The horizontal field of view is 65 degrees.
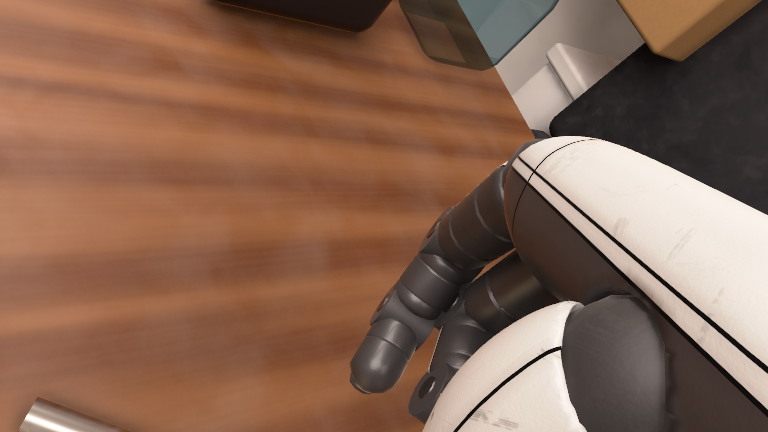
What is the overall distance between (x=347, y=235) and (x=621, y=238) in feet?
1.022

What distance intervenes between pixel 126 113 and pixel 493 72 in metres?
0.446

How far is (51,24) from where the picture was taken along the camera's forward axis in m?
0.361

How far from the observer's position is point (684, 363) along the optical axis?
0.285ft

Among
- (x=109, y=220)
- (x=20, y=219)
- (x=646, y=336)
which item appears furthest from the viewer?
(x=109, y=220)

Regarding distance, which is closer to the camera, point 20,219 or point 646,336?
point 646,336

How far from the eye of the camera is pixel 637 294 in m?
0.101

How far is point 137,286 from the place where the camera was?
1.006ft

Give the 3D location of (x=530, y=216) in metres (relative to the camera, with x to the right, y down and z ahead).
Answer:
(0.035, 0.000, 0.143)

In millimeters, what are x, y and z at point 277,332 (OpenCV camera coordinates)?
(-60, 66, 341)

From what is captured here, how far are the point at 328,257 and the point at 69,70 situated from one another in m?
0.190

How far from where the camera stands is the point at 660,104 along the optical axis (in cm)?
103.7

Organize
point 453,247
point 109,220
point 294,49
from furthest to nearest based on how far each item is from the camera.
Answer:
1. point 294,49
2. point 109,220
3. point 453,247

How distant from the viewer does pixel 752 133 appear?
936 mm

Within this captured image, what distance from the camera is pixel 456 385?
115 millimetres

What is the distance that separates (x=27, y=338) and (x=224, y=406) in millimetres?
95

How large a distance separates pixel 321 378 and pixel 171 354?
0.281 feet

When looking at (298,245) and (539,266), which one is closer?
(539,266)

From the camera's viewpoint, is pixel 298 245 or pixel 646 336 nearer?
pixel 646 336

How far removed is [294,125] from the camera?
1.448 feet

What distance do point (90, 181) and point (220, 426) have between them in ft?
0.482

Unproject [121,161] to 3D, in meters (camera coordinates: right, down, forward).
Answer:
(-0.148, -0.031, 0.340)

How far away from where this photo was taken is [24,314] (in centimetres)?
26.9
